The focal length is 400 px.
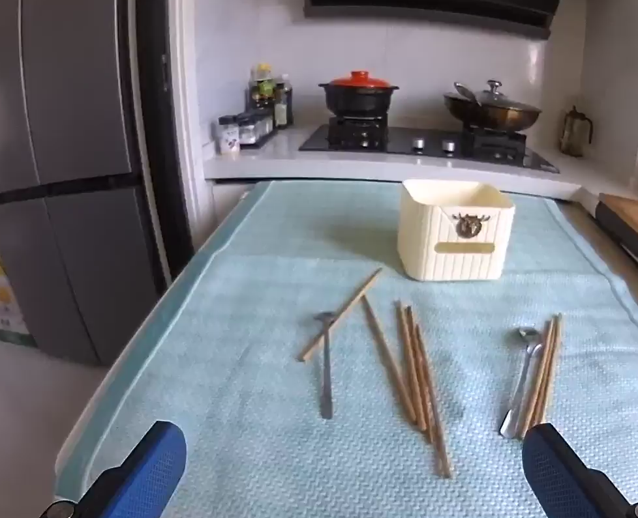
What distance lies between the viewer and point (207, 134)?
3.619 ft

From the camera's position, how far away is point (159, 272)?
121.5 cm

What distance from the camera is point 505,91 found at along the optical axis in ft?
4.502

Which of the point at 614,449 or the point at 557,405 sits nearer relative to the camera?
the point at 614,449

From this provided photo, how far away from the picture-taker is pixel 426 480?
1.022 feet

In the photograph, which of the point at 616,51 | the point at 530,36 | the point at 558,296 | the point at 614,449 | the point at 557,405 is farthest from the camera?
the point at 530,36

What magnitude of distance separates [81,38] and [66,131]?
29.6 cm

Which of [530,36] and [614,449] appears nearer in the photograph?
[614,449]

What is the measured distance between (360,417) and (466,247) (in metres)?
0.325

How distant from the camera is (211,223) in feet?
3.793

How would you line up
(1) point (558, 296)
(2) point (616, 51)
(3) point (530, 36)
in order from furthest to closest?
(3) point (530, 36) → (2) point (616, 51) → (1) point (558, 296)

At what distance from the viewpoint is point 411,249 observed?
60.5 cm

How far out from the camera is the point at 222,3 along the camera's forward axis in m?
1.051

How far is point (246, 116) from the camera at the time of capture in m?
1.146

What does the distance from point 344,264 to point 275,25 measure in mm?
1202

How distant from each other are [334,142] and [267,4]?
2.341ft

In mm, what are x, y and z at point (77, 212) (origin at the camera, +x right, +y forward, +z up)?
(-792, 1150, 177)

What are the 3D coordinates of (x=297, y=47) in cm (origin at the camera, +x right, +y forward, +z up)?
(-9.6, 142.6, 83.1)

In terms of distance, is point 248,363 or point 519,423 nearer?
point 519,423

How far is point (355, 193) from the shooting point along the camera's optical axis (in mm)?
962

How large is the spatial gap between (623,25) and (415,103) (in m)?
0.868

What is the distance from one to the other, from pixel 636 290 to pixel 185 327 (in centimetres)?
77.8

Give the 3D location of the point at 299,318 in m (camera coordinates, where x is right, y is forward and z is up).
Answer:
(-0.027, 0.542, -0.080)
